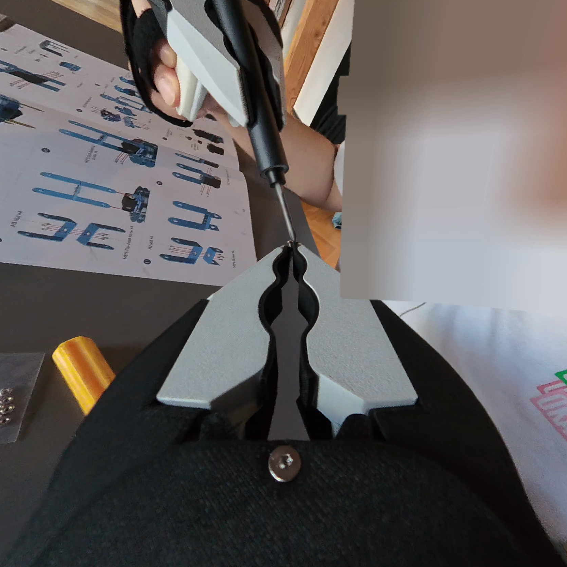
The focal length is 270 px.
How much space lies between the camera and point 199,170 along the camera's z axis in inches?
12.09

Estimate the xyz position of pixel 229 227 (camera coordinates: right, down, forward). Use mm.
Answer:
(-55, -58, 281)

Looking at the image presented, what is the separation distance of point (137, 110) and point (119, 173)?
0.549ft

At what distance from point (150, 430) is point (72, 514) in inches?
0.62

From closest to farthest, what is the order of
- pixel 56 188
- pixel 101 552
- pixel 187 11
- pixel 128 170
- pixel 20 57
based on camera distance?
pixel 101 552 < pixel 187 11 < pixel 56 188 < pixel 128 170 < pixel 20 57

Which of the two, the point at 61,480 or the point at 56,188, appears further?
the point at 56,188

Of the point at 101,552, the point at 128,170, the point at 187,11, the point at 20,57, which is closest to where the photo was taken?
the point at 101,552

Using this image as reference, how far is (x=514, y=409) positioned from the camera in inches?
7.68

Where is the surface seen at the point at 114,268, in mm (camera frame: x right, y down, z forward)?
(-121, -12, 201)

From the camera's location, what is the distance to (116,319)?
0.180 m

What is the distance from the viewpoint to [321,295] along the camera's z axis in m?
0.097

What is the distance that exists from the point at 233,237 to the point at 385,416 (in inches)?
9.43

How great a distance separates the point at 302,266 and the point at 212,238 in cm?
16.8

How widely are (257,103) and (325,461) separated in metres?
0.156

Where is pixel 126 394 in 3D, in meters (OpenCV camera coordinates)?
(-0.038, 0.026, 0.069)

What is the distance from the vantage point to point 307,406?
0.629 feet

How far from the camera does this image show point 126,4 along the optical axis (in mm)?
173

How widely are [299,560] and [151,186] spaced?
0.939ft

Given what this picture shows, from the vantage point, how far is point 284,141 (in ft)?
1.176

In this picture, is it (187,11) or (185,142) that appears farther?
(185,142)

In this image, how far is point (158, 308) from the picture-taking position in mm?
197

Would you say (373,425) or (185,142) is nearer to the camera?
(373,425)

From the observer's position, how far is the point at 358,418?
0.061 meters
